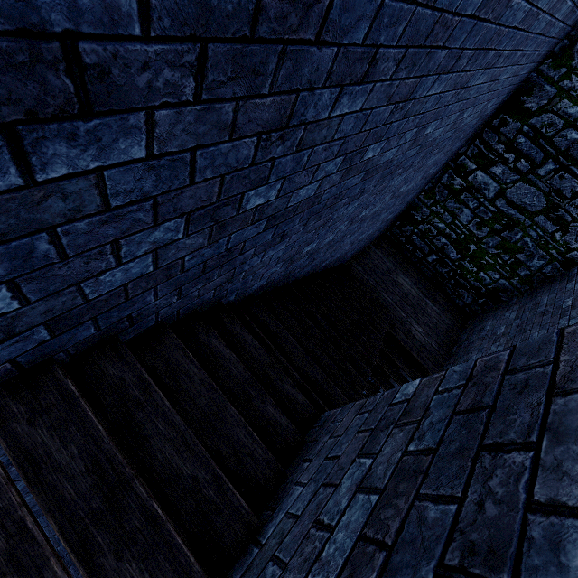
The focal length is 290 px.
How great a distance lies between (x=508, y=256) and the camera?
793 cm

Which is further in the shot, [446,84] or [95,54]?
[446,84]

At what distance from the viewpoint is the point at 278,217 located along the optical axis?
236 cm

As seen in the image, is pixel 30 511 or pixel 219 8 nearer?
pixel 219 8

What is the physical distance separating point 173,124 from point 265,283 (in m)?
2.74

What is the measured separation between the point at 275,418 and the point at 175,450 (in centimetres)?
90

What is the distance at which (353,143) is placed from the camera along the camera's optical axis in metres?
2.28

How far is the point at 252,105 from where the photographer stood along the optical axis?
48.1 inches

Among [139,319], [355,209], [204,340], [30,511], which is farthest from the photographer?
[355,209]

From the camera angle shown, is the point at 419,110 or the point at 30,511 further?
the point at 419,110

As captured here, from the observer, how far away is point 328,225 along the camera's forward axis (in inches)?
147

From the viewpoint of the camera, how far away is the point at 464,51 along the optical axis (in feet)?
8.04

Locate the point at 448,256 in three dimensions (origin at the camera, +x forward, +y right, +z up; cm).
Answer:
(901, 497, 103)

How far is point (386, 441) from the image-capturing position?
4.67 feet

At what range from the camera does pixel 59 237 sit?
1050mm

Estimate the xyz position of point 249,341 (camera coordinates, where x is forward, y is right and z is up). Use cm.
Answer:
(288, -39, -53)

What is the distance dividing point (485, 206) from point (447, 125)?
4.63 meters

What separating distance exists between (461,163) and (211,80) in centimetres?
859

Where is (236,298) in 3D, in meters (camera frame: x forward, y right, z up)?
(3.32, -0.61, -0.11)

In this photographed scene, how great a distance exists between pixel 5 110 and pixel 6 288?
0.67 metres

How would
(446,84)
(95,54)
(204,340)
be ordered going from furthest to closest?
(446,84)
(204,340)
(95,54)

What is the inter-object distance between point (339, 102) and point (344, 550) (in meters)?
2.12

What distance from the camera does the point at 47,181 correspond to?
87 cm
